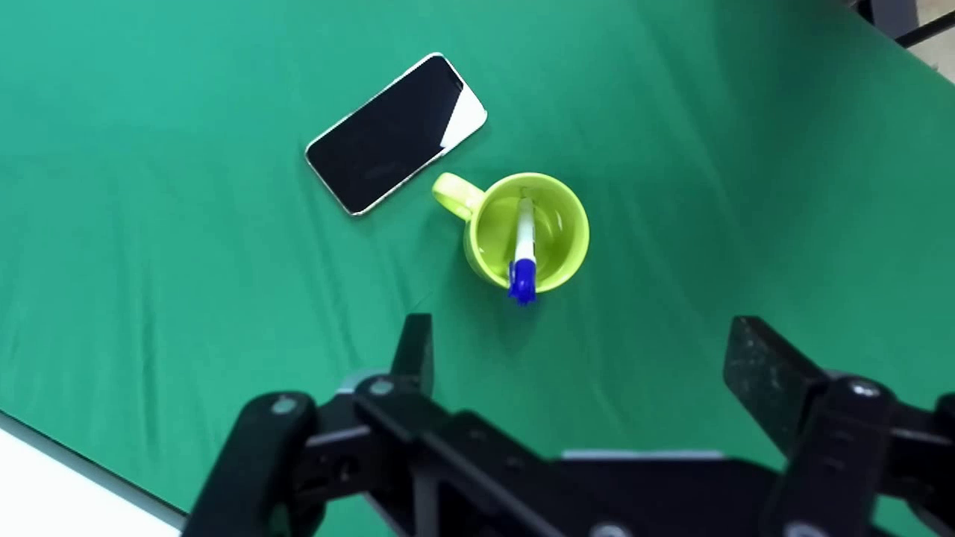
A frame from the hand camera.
Where along the depth axis is the green-covered table near (224, 298), counting from the camera? (in centimeters)

45.7 cm

How wide must the gripper open to fit around the dark phone near (392, 134)? (in centimeters)

7.3 cm

how far away is the marker near (524, 242) from the camera in this shot
(in centimeters)

40.5 cm

Quick question, how long is the dark phone near (392, 134)? (in centimeters)

14.9 cm

